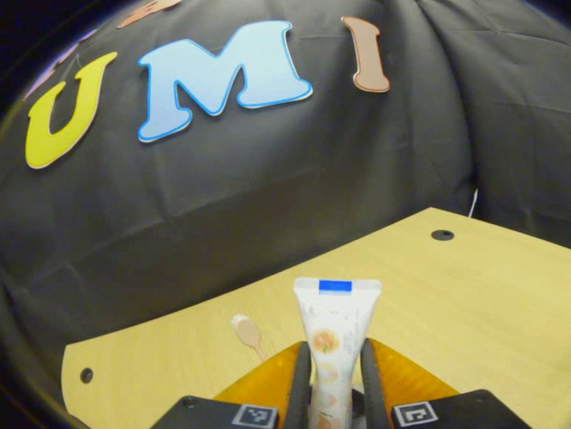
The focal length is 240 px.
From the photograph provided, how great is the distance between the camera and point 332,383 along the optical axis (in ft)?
0.306

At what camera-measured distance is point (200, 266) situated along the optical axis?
517 millimetres

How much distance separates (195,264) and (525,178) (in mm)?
1096

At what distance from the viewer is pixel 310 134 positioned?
1.781ft

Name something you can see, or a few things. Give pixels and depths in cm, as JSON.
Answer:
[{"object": "upright toothpaste", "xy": [332, 353], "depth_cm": 10.2}]

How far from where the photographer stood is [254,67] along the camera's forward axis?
1.575 feet

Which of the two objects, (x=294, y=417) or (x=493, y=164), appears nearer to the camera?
(x=294, y=417)

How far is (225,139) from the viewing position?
49.6 centimetres

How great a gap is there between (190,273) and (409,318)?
1.543 feet

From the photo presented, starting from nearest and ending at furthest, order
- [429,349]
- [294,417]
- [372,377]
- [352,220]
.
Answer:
[294,417] → [372,377] → [429,349] → [352,220]

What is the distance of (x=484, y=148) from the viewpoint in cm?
66.0

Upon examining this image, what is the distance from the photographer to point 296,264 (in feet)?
1.936

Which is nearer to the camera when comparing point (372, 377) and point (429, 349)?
point (372, 377)

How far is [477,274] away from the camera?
0.356 m

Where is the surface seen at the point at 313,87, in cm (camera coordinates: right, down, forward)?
(5.2, -36.5, 52.5)

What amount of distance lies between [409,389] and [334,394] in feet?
0.154

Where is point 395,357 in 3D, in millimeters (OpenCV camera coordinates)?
(53, 83, 92)

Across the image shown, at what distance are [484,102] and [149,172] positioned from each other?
1.090 metres
